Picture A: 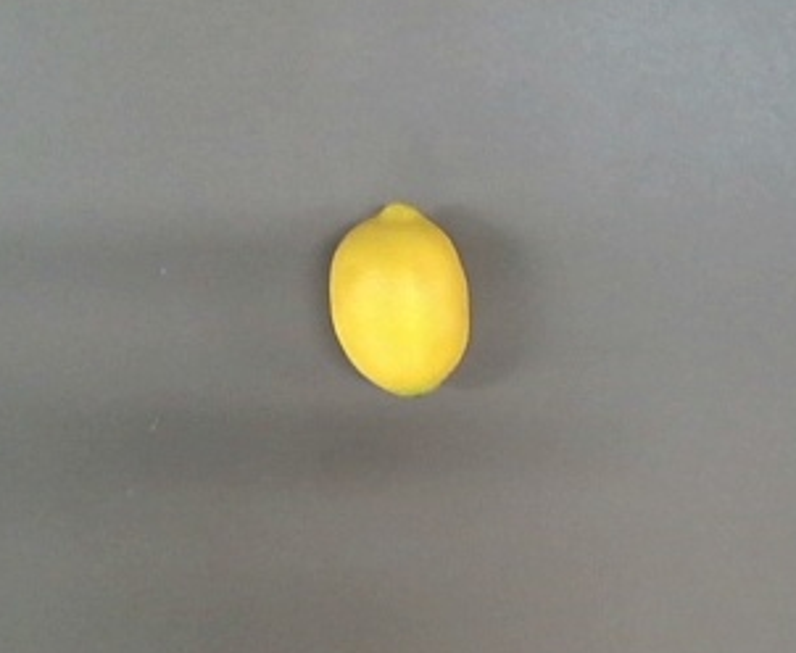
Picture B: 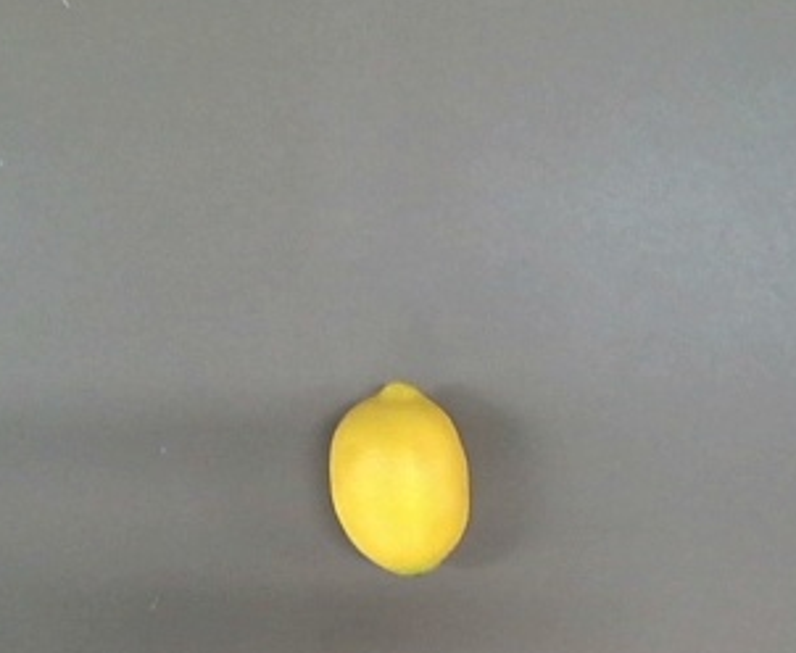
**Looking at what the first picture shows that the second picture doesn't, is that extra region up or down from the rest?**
Down

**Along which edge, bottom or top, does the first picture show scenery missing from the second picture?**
Bottom

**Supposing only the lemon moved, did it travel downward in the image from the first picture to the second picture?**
Yes

